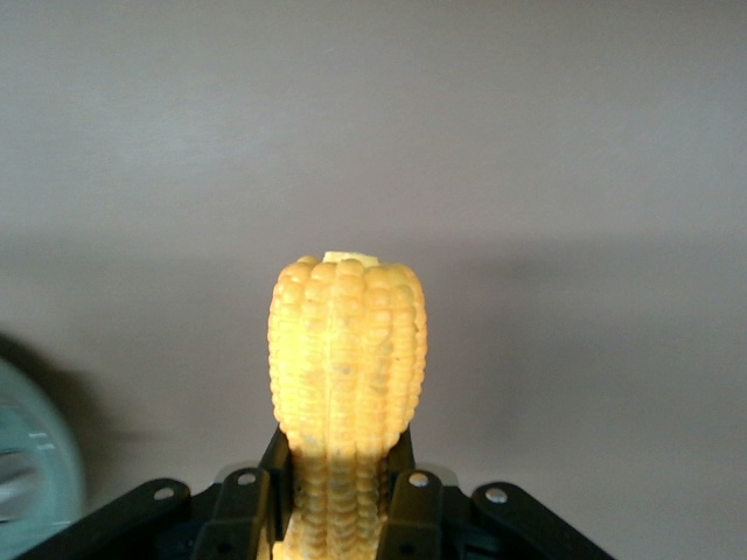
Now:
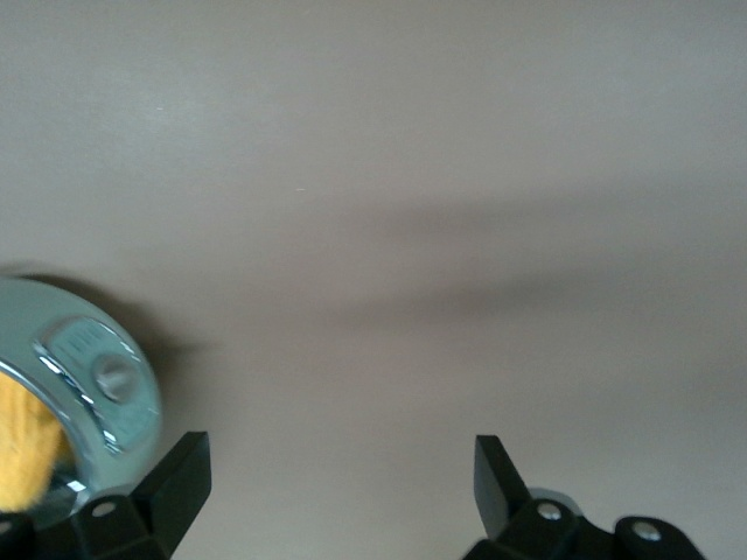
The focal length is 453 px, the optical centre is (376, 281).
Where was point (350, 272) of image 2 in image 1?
hidden
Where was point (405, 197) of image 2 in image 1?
[426, 287]
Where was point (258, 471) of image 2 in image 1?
out of view
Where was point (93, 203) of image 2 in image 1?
[35, 244]
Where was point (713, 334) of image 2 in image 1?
out of view
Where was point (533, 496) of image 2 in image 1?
on the gripper
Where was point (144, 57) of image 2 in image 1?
[120, 76]
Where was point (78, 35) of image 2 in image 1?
[43, 40]
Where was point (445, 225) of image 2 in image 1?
[472, 328]
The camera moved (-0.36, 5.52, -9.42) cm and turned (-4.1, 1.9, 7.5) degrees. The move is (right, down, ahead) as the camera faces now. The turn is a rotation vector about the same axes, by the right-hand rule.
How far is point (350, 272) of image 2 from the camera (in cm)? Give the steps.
Match in image 1: hidden, so can't triangulate
Depth by eye: about 44.1 cm
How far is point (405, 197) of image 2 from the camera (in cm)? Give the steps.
Match in image 1: (426, 287)
Lens distortion: small
Corrected for the turn = (426, 287) rotated by (4.1, -1.9, -7.5) degrees = (409, 249)
Disparity in y = 249 - 197 = 52 px
Pixels from centre = 249 - 281 = -32 px
Depth = (focal length * move down - pixels from centre * move ahead) / disparity = (453 * 5.52 - (-32) * (-9.42)) / 52 = (2500.56 - 301.44) / 52 = 2199.12 / 52 = 42.3 cm
